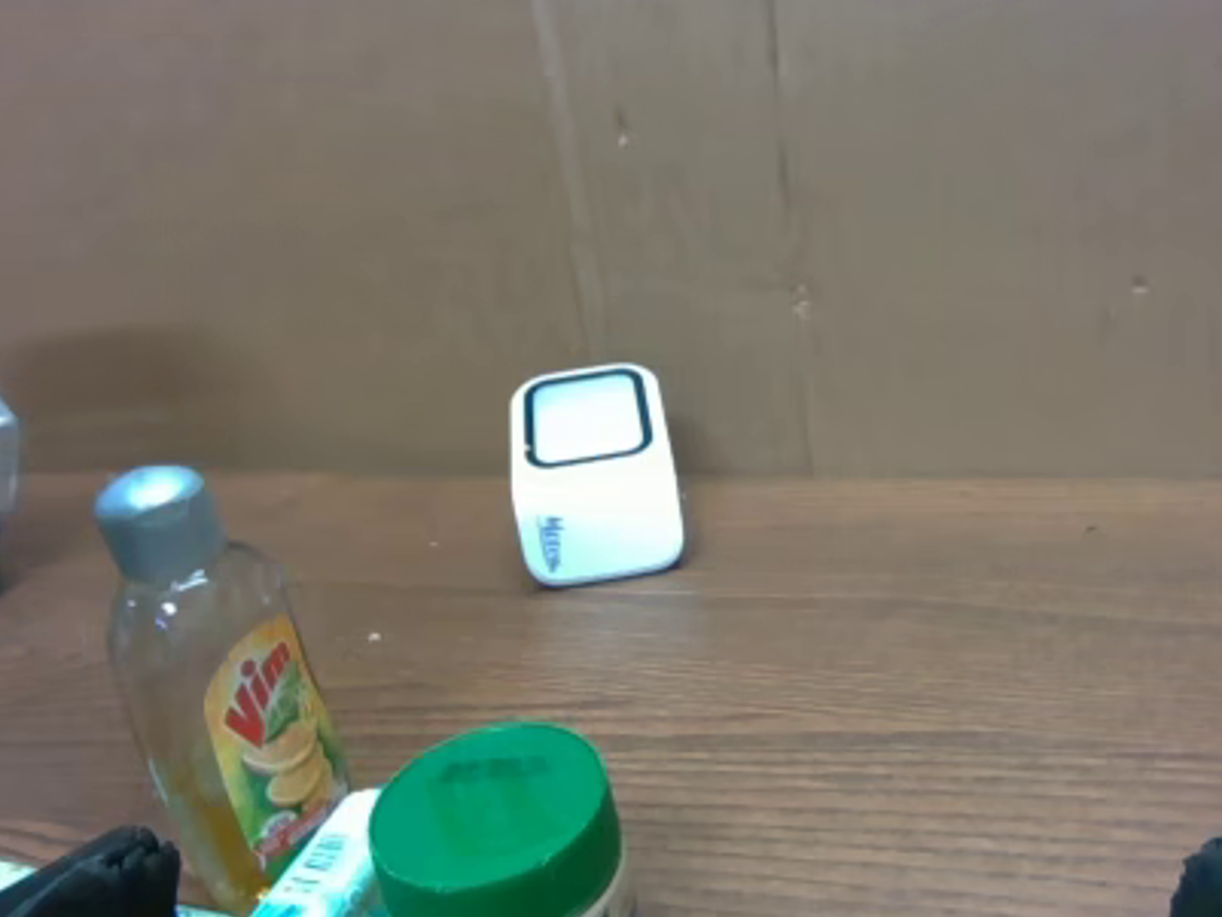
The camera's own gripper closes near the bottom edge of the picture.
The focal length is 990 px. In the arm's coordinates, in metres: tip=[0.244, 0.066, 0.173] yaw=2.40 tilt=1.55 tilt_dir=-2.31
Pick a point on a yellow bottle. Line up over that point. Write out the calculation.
Yellow bottle: at (205, 647)
Going straight down, the gripper lands: below the picture
Error right in the picture ~ -0.166 m
Error up in the picture ~ 0.184 m
Picture right, in the arm's axes = (cos(yaw), sin(yaw)) = (cos(2.40), sin(2.40)) = (-0.737, 0.675)
Picture up, in the arm's axes = (-sin(yaw), cos(yaw)) = (-0.675, -0.737)
Move = error right * picture right + error up * picture up = -0.166 * (-0.737, 0.675) + 0.184 * (-0.675, -0.737) = (-0.002, -0.248) m
New position = tip + move = (0.244, 0.066) + (-0.002, -0.248) = (0.242, -0.182) m
Distance to move = sqrt((-0.002)**2 + (-0.248)**2) = 0.248 m
Already lined up (within 0.02 m)? 0.248 >= 0.02, so no
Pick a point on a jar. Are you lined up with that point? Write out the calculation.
Jar: at (495, 827)
Going straight down, the gripper lands: below the picture
Error right in the picture ~ -0.070 m
Error up in the picture ~ 0.128 m
Picture right, in the arm's axes = (cos(yaw), sin(yaw)) = (cos(2.40), sin(2.40)) = (-0.737, 0.675)
Picture up, in the arm's axes = (-sin(yaw), cos(yaw)) = (-0.675, -0.737)
Move = error right * picture right + error up * picture up = -0.070 * (-0.737, 0.675) + 0.128 * (-0.675, -0.737) = (-0.035, -0.142) m
New position = tip + move = (0.244, 0.066) + (-0.035, -0.142) = (0.209, -0.076) m
Distance to move = sqrt((-0.035)**2 + (-0.142)**2) = 0.146 m
Lined up (within 0.02 m)? 0.146 >= 0.02, so no
